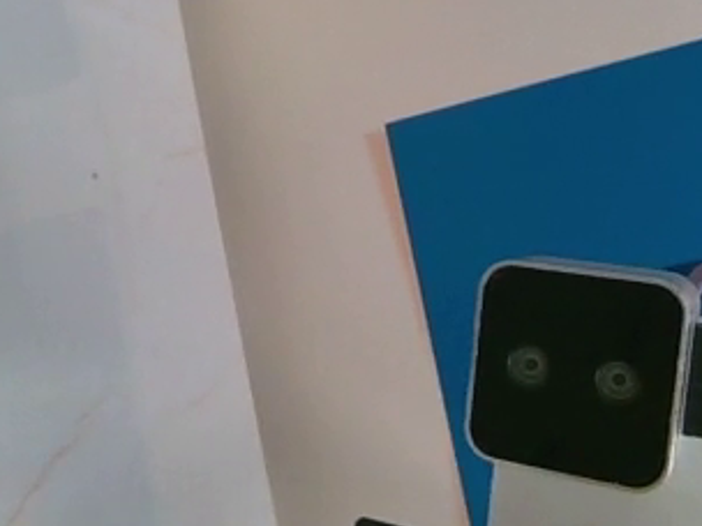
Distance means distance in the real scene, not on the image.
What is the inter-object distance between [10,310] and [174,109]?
25.5cm

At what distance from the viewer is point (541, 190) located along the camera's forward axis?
2.159ft

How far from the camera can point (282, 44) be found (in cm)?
72.3

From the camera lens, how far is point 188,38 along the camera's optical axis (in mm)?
734

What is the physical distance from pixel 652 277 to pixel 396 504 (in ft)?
1.759

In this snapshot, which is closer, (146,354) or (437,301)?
(146,354)

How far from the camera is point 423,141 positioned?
0.686 m

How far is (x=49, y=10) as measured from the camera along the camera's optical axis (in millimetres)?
518

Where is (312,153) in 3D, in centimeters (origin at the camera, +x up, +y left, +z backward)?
(8.6, 2.9, -71.1)

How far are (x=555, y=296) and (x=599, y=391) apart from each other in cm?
2.0

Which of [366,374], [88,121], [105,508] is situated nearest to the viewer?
[105,508]

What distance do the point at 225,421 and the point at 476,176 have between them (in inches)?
9.94

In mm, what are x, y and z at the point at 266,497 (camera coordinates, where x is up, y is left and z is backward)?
(-164, 58, -644)

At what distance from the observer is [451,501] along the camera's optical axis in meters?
0.667

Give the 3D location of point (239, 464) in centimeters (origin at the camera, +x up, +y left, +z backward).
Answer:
(-13.5, 7.4, -61.7)

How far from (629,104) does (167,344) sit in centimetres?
36.1

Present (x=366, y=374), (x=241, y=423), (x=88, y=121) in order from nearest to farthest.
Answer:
(x=88, y=121) < (x=241, y=423) < (x=366, y=374)

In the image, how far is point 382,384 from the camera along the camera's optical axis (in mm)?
686

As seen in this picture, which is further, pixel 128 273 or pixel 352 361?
pixel 352 361

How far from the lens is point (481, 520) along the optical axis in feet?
2.166

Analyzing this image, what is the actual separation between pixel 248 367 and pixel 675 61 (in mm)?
394

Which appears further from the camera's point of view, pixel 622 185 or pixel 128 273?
pixel 622 185

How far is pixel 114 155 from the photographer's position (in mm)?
551
